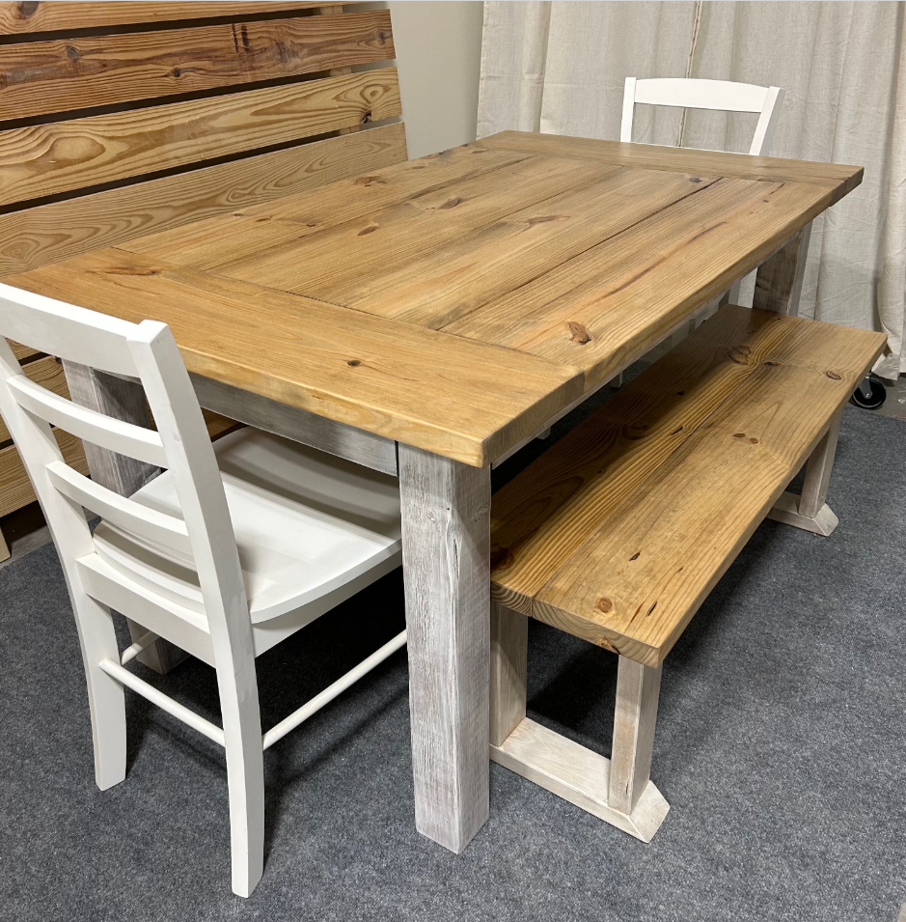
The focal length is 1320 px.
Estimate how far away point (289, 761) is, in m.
2.439
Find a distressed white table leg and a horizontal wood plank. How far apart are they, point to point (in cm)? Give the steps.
Distressed white table leg: at (449, 638), depth ≈ 203.8 cm
Horizontal wood plank: at (325, 354), depth ≈ 195.3 cm
Offset in the image plane ≈ 46.8 cm
Depth offset = 203.8 - 195.3 = 8.5 cm
Total distance = √(offset in the image plane² + depth offset²) = √(46.8² + 8.5²) = 47.6 cm
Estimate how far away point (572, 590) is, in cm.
205.6
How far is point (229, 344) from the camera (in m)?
1.990
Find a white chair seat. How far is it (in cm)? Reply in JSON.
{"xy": [274, 524], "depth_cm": 219.3}
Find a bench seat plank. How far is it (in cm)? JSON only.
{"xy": [671, 479], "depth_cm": 231.8}
